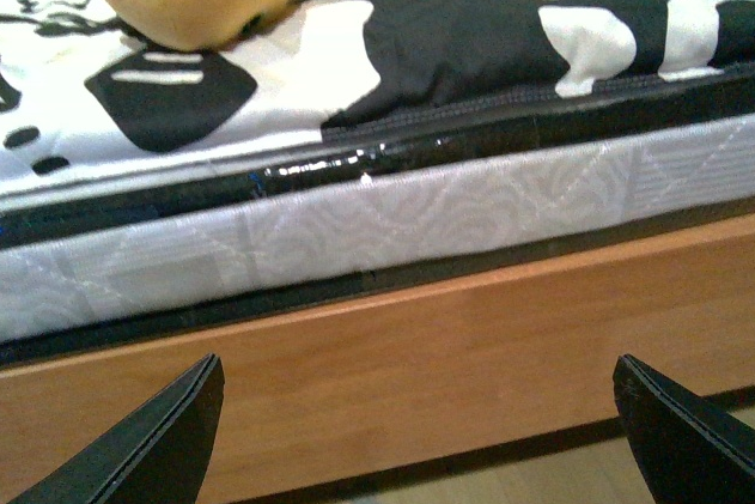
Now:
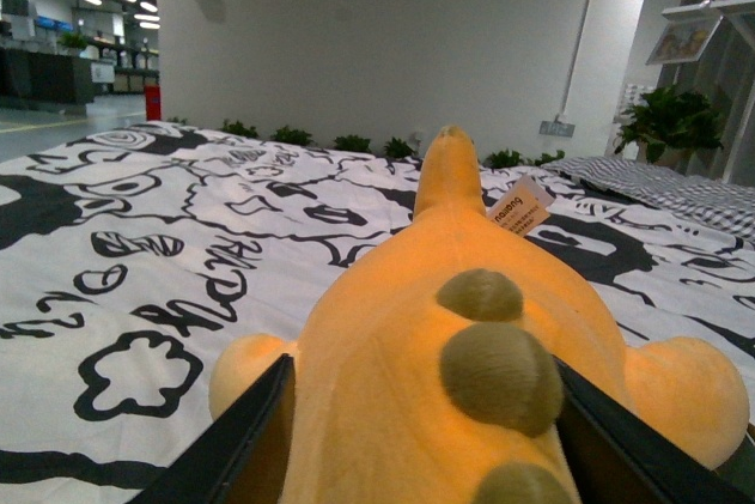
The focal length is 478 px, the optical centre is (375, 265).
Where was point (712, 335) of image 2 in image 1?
out of view
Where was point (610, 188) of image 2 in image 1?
out of view
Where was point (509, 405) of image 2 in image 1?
moved
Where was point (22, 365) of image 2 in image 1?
out of view
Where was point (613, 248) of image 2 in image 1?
out of view
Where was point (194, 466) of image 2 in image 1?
on the gripper
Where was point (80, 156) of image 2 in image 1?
out of view
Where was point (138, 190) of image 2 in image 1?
out of view
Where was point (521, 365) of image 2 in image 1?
moved
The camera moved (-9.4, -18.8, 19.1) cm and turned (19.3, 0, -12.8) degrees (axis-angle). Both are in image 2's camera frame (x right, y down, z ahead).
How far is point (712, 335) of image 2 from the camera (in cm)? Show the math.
Match in image 1: out of view, so can't triangulate
Depth by eye ≈ 39.2 cm
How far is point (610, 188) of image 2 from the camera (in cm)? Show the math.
Match in image 1: out of view, so can't triangulate
Depth by eye ≈ 109.6 cm
